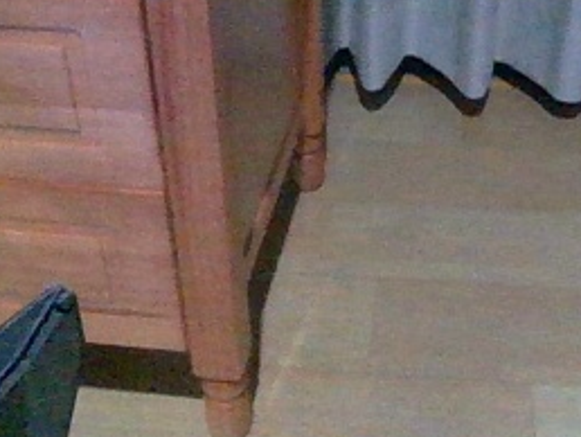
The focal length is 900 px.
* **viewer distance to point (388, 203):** 1002 millimeters
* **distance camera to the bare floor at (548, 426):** 755 millimeters
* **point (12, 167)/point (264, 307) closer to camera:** Point (12, 167)
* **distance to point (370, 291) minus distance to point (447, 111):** -241 millimeters
